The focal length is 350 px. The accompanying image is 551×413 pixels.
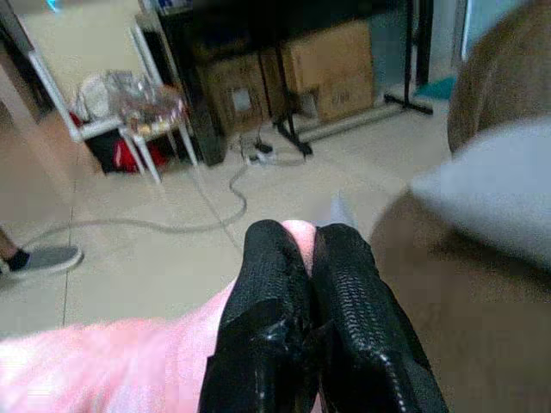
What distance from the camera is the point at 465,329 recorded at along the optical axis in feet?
1.115

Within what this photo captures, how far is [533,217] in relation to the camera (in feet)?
1.021

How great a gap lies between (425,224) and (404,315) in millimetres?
452

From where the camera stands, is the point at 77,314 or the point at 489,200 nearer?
the point at 489,200

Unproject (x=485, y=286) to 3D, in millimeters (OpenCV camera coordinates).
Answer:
(219, 85, 366)

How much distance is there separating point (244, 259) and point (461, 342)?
337 millimetres

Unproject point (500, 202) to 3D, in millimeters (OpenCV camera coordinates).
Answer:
(212, -3, 330)

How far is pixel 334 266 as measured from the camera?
0.071 meters

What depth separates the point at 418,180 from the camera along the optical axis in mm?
389

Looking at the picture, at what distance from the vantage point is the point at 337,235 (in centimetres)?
8.4

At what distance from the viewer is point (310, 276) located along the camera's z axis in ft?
0.270

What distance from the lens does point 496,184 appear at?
336 mm

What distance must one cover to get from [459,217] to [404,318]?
35.3 cm

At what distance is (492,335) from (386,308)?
0.337 meters

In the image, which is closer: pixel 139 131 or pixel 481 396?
pixel 481 396

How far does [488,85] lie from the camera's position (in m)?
0.518

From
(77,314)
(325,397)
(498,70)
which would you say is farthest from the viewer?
(77,314)

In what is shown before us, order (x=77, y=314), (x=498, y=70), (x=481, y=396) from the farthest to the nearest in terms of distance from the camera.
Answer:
(x=77, y=314)
(x=498, y=70)
(x=481, y=396)

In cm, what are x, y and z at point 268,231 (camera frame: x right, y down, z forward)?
(-0.2, 0.6, 8.4)

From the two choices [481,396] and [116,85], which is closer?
[481,396]

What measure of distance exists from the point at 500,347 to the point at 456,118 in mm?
379

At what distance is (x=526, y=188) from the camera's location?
12.53 inches

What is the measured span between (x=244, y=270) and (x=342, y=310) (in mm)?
22
